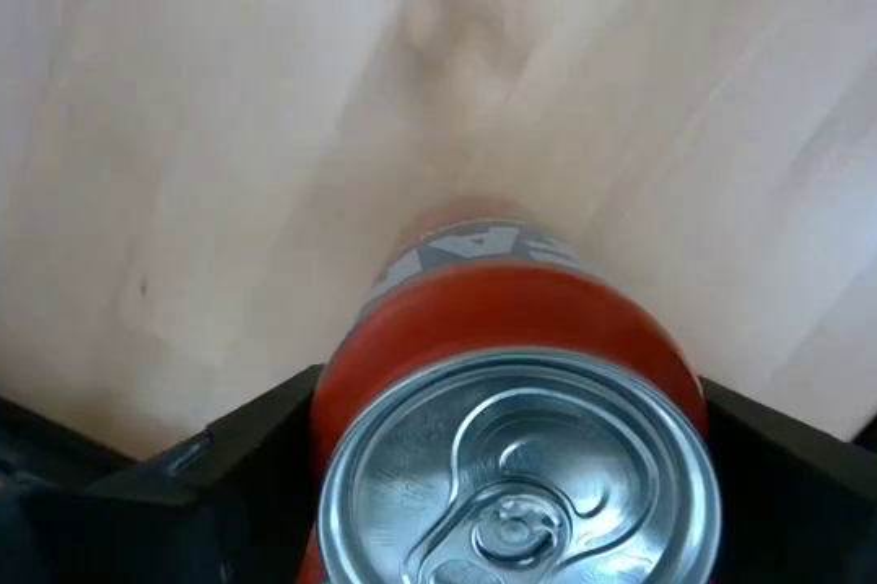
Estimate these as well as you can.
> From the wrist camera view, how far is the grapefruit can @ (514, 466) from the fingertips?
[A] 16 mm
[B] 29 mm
B
